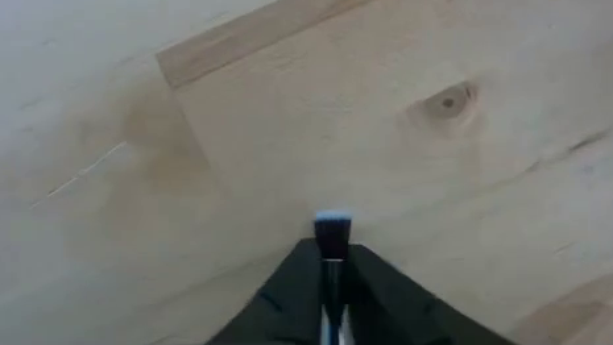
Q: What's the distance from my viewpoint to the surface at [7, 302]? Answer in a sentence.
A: Along the camera's viewing axis, the surface at [7, 302] is 3.6 inches out.
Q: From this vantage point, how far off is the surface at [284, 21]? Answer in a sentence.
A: The picture puts the surface at [284, 21] at a depth of 4.3 inches.
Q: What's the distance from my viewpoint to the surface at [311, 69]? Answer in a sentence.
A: The surface at [311, 69] has a depth from the camera of 4.2 inches.
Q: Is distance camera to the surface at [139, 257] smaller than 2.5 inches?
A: no
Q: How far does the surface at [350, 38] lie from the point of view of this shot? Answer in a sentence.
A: Measured from the camera, the surface at [350, 38] is 4.3 inches away.
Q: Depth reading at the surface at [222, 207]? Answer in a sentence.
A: In camera coordinates, the surface at [222, 207] has a depth of 4.0 inches.
